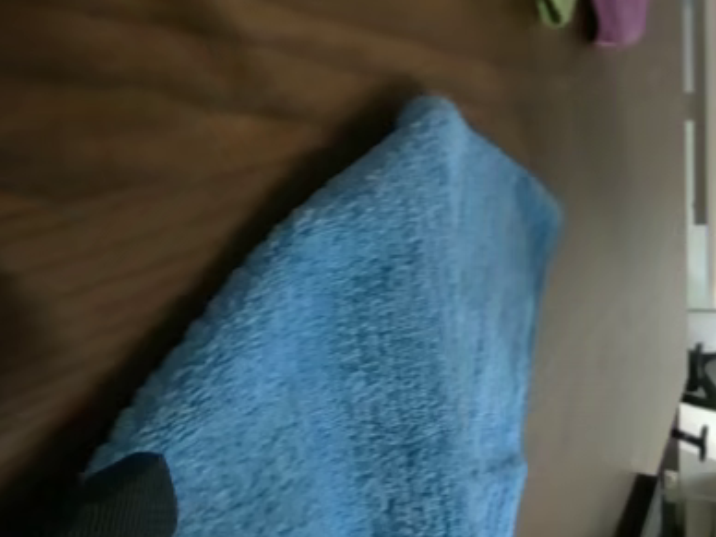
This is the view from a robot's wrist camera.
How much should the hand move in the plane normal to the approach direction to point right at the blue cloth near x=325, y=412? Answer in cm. Left by 3.1 cm, down by 3.4 cm.
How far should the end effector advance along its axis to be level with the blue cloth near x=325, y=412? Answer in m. 0.060 m.
